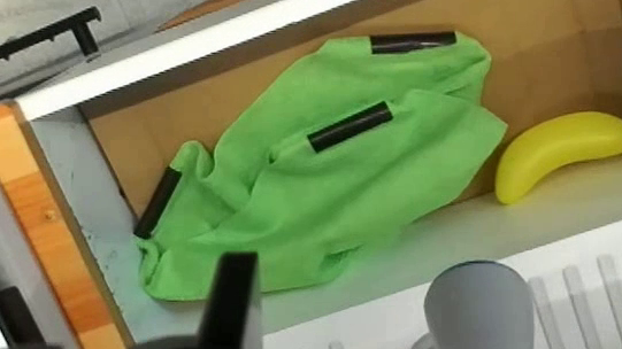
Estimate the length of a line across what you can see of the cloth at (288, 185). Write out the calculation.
True size ≈ 25.3 cm
Edge pixels: (143, 281), (488, 56)
Size in the image = sqrt((488 - 143)^2 + (281 - 56)^2) = 412 px
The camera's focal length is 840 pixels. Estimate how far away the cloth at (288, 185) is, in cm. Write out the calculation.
Depth = focal length * true size / size in the image = 840 * 25.3 / 412 = 51.6 cm
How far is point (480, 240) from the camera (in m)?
0.475
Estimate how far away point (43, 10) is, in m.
0.980
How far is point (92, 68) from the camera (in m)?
0.458
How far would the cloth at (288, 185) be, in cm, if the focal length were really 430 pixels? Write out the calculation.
Depth = focal length * true size / size in the image = 430 * 25.3 / 412 = 26.4 cm
